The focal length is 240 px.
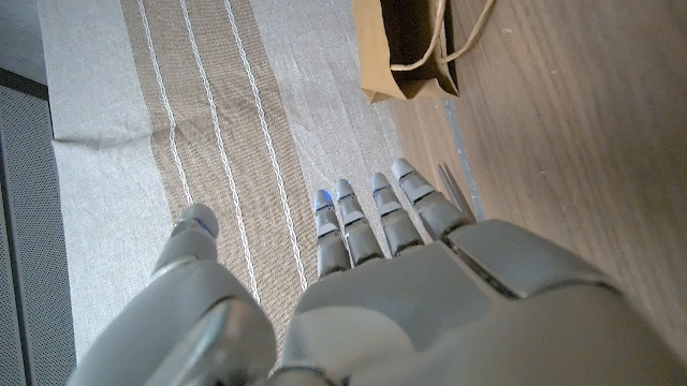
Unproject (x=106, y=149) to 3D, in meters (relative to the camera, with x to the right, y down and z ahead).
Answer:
(-0.548, -0.107, 0.565)

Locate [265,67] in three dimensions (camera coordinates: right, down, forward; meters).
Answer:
(-0.170, -0.283, 0.558)

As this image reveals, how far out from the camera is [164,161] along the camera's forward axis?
1.811 feet

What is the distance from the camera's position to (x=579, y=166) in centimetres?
12.3

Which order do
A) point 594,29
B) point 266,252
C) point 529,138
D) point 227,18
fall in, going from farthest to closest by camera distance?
point 227,18, point 266,252, point 529,138, point 594,29

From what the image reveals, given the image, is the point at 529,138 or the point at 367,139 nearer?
the point at 529,138

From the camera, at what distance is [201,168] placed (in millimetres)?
546

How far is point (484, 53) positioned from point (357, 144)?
355 millimetres

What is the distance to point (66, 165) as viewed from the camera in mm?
583

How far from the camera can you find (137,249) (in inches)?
21.75

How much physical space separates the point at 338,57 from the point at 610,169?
53.1 centimetres

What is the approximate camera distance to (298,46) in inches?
21.73

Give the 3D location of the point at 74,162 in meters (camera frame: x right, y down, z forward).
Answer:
(-0.638, -0.080, 0.578)

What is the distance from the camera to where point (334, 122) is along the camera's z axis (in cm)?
52.8

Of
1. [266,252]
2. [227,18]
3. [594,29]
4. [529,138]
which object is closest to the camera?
[594,29]

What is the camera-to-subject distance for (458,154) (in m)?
0.253

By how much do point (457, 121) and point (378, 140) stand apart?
287mm

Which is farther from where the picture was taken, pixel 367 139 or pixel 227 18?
pixel 227 18

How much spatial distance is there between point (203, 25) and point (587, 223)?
760mm

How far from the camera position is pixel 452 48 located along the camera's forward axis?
213 millimetres

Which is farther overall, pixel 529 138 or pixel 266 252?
pixel 266 252

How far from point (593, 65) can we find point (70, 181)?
90.2cm

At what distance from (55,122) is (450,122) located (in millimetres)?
917
